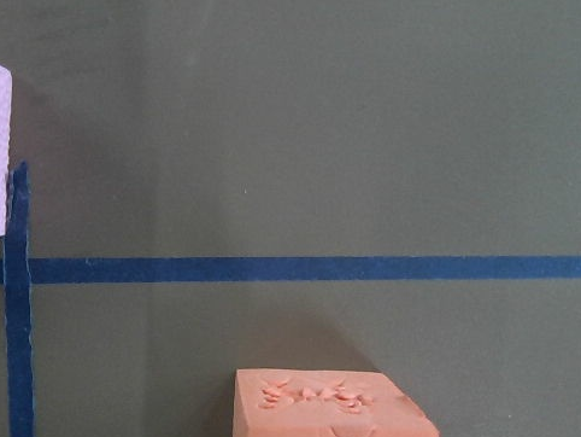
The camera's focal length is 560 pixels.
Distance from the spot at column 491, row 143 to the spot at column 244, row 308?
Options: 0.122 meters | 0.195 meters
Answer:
0.122 meters
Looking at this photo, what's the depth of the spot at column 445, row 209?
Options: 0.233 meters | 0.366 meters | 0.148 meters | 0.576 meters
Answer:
0.233 meters
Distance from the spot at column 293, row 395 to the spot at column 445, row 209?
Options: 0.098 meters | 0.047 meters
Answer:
0.098 meters
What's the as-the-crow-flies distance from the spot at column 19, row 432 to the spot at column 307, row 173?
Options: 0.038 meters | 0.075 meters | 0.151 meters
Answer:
0.151 meters
